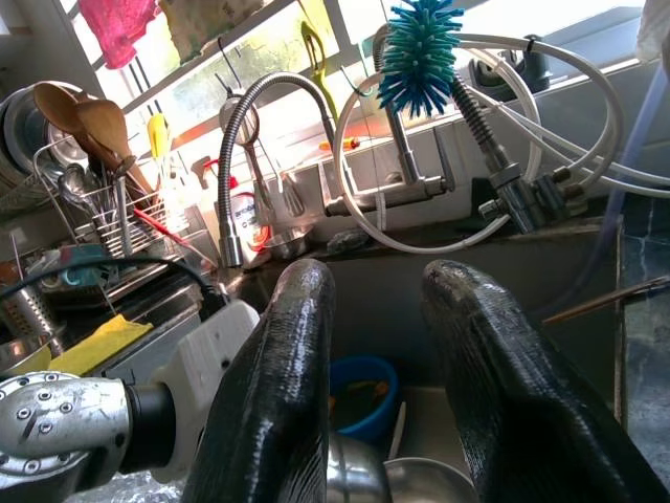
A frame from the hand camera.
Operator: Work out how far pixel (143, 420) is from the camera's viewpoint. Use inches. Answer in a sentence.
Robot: Relative to the camera, pixel (143, 420) sits at a depth of 8 inches.
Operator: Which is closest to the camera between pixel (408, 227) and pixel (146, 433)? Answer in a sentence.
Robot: Checking pixel (408, 227) against pixel (146, 433), the one with less depth is pixel (146, 433).
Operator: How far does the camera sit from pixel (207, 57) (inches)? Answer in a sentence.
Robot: The camera sees pixel (207, 57) at a depth of 27 inches.
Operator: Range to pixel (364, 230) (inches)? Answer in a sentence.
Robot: The distance from the camera to pixel (364, 230) is 22 inches.
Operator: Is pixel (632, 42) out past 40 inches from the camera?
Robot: No
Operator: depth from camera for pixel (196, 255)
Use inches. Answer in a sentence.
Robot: The camera sees pixel (196, 255) at a depth of 31 inches.
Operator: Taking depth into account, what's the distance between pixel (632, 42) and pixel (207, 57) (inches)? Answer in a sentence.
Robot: A string stretched from pixel (632, 42) to pixel (207, 57) would measure 23 inches.
